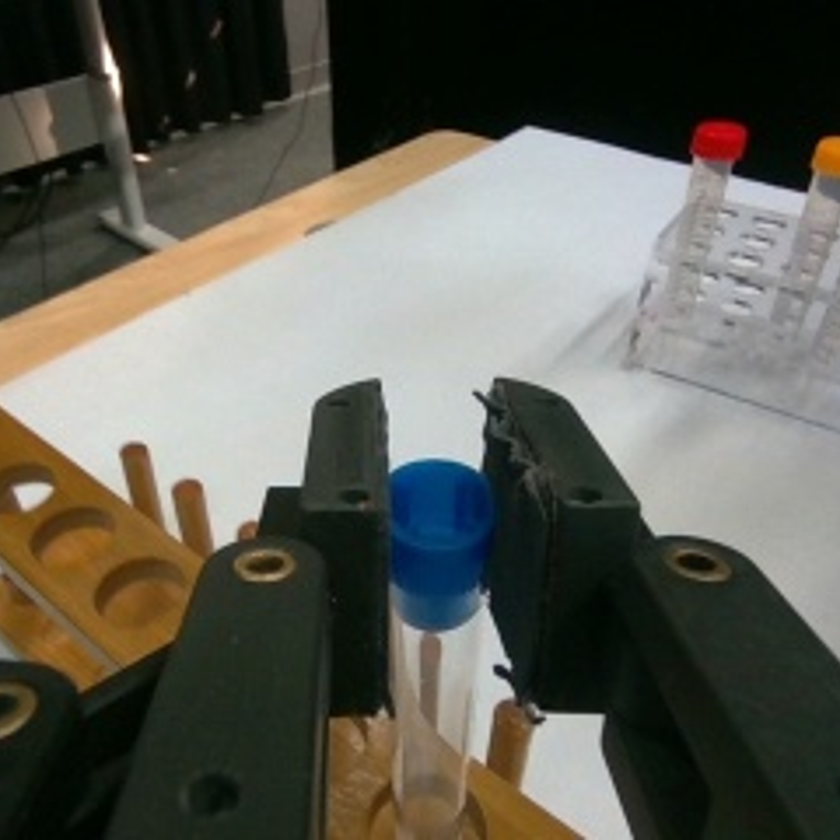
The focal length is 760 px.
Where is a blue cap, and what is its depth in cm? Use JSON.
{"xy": [439, 488], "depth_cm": 9.2}
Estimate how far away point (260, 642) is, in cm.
6.0
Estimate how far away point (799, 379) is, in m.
0.363
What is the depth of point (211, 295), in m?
0.479
